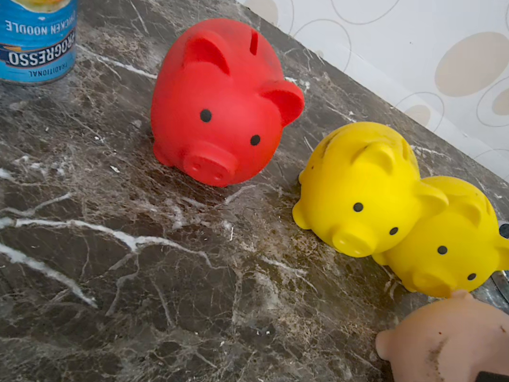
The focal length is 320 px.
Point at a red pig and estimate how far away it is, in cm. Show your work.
Location: (225, 105)
Edge pixels: (161, 66), (278, 142)
Apparent size = √((278 − 161)² + (142 − 66)²) = 140 px
Physical size ≈ 9.3 cm
Depth = focal length × physical size ÷ apparent size = 320 × 9.3 ÷ 140 = 21.3 cm
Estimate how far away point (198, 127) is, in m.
0.207
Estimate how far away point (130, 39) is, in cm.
31.3
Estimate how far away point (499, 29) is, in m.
0.480
